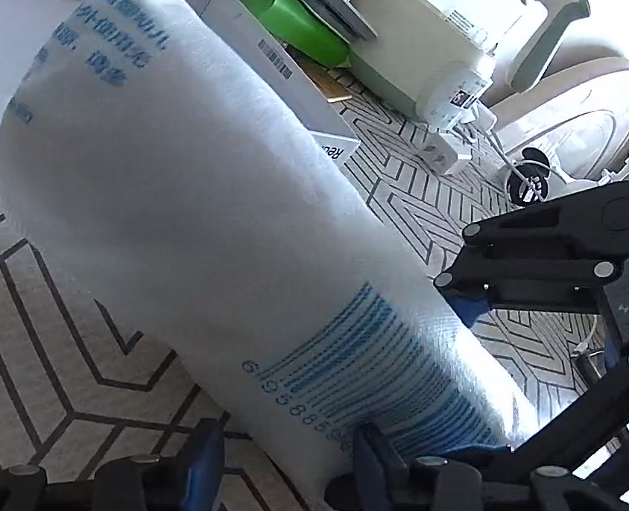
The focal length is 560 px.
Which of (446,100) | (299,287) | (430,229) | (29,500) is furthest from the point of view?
(446,100)

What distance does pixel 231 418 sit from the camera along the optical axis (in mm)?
177

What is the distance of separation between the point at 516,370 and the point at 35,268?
0.923ft

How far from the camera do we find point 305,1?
430mm

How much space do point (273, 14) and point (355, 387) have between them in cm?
33.0

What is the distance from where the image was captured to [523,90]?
0.497 m

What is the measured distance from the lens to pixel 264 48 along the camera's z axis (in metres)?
0.340

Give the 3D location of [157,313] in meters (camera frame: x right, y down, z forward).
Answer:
(-0.040, 0.015, 0.138)

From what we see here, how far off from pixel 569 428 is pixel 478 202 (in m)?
0.400

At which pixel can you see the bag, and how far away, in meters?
(205, 235), 0.122 meters

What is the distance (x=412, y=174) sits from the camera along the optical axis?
1.483ft

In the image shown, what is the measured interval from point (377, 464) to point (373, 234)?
0.184ft

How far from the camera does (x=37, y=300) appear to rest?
0.160m

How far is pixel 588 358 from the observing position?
1.337 feet

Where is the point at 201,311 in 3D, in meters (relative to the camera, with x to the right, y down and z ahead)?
(-0.028, 0.014, 0.134)

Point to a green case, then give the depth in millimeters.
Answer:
(287,7), 396 millimeters

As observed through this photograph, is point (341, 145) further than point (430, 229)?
No

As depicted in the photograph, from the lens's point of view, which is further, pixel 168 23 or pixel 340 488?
pixel 340 488

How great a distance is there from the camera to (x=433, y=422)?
15.0cm
